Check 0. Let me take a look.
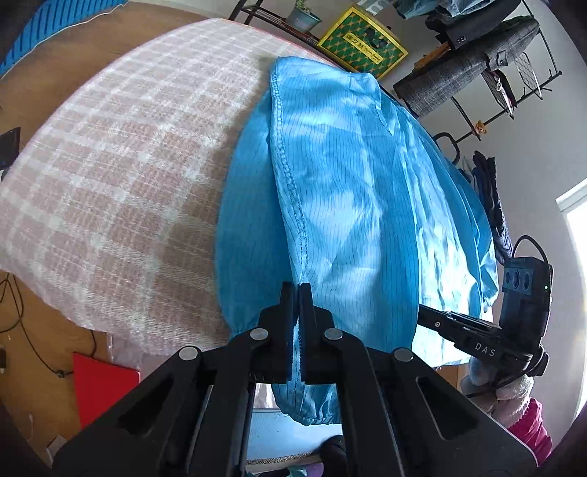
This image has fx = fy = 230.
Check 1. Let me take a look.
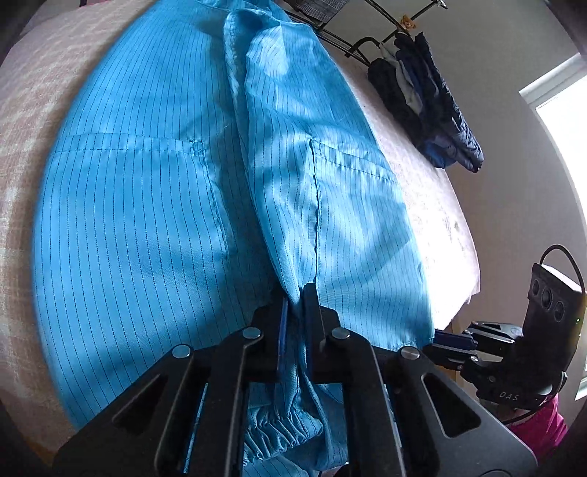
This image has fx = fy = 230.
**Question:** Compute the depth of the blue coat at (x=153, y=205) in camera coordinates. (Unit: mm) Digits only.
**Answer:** 102

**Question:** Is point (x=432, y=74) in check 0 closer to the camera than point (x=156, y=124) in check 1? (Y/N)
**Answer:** N

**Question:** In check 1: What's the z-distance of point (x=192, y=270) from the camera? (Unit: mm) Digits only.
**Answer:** 106

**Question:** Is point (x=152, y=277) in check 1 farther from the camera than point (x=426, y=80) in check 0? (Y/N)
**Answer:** N

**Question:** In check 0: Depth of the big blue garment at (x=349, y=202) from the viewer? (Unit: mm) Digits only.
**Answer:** 224

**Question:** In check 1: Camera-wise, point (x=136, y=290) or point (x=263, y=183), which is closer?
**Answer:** point (x=136, y=290)

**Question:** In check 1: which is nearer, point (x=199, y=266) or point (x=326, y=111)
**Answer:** point (x=199, y=266)

